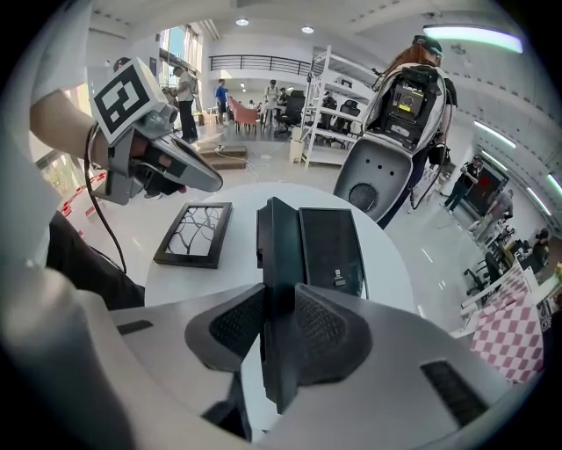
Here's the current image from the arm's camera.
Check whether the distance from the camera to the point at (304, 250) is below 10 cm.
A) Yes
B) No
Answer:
B
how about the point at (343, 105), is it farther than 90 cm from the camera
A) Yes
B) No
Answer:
A
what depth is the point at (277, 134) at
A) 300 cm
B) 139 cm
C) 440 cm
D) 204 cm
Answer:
A
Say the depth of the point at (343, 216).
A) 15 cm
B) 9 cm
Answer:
A
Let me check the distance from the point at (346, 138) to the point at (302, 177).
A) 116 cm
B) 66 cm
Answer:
A
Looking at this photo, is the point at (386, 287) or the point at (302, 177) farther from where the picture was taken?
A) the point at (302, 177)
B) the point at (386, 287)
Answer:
A
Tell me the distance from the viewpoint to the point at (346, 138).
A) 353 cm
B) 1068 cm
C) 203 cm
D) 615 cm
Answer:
C
